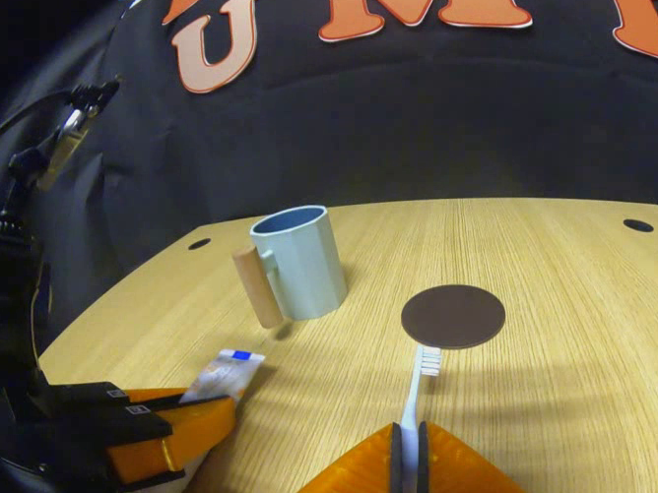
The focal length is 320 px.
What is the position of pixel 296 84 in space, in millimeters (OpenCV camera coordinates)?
(-80, -349, 523)

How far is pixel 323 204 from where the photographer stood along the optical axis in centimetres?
64.1

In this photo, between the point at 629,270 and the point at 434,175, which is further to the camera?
the point at 434,175

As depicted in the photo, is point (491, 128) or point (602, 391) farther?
point (491, 128)

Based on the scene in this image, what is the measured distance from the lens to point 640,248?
24.2cm

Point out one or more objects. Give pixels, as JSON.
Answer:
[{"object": "toothbrush", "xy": [417, 383]}]

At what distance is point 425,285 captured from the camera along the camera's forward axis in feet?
0.939

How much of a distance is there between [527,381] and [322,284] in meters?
0.184

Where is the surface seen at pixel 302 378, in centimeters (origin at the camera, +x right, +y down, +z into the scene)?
(-2.3, 10.7, 21.2)

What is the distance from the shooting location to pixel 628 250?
0.805 ft

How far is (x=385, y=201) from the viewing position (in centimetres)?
58.4

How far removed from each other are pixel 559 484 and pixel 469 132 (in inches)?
20.56

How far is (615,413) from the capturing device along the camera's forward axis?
9.9cm

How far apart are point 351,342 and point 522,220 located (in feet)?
1.039

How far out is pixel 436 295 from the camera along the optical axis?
0.859ft

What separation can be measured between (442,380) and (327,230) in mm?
160

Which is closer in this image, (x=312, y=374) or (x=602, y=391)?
(x=602, y=391)

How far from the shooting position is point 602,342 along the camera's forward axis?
0.152m
